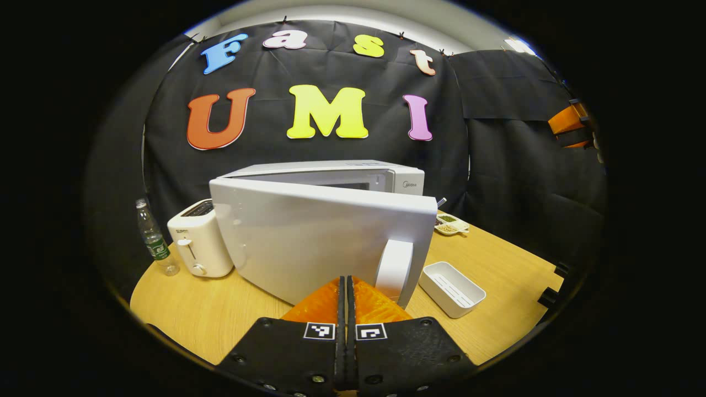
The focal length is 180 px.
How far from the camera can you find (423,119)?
0.75 m

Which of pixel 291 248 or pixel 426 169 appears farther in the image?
pixel 426 169

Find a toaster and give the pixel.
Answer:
(198, 243)

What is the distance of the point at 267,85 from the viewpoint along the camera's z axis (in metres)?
0.50

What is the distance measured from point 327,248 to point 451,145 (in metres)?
1.01

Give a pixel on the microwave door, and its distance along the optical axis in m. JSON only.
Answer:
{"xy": [320, 243], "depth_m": 0.157}

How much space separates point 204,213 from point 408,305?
17.19 inches

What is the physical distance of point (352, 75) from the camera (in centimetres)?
61.0

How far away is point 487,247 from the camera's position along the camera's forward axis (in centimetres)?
40.2

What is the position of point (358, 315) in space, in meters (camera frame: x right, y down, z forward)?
(0.004, 0.073, 0.080)

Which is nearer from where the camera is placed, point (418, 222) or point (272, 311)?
point (418, 222)

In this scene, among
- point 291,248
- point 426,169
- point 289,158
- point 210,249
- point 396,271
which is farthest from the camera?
point 426,169

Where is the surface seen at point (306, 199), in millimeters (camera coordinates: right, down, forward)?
(-38, -2, 146)

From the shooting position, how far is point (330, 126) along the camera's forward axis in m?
0.64

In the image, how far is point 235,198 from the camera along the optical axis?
18.4 cm

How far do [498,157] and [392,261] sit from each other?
42.42 inches

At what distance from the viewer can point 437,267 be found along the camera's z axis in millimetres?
316

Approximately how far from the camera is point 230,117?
18.81 inches

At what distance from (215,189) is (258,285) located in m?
0.20
